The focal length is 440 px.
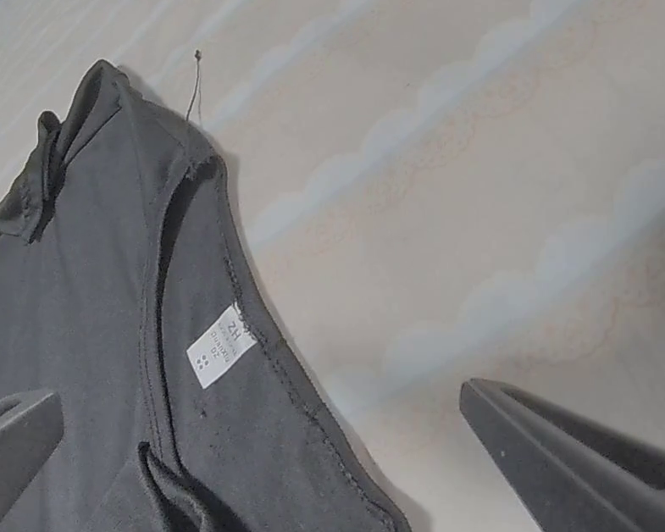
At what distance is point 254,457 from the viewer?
157 millimetres

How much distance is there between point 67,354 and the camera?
0.724 feet

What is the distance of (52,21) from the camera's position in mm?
434

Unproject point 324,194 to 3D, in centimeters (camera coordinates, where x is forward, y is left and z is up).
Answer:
(17.5, 0.3, 2.8)

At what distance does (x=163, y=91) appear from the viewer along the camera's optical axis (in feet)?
0.813

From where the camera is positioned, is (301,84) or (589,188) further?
(301,84)

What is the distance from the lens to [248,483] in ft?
0.507

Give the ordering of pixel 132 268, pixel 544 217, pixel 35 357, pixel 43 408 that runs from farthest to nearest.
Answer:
pixel 35 357 > pixel 132 268 > pixel 544 217 > pixel 43 408

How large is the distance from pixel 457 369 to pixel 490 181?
2.41 inches

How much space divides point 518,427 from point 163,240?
17.6 centimetres

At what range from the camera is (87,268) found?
0.759 ft

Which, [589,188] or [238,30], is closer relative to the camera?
[589,188]

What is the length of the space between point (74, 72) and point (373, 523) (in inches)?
16.29

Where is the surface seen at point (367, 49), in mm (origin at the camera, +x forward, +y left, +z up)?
(182, -18, 95)

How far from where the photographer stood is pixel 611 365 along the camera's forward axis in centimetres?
11.6

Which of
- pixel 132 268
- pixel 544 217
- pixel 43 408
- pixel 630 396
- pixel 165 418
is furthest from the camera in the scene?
pixel 132 268

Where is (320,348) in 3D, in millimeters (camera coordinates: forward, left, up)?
(160, 4, -30)

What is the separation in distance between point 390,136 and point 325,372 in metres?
0.091

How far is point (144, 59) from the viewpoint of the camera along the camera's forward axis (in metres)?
0.274

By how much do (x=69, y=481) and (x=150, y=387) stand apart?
81 mm

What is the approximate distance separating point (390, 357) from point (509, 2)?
14.3 cm

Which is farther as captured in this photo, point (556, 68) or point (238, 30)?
point (238, 30)

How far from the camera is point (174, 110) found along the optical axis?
0.772 feet
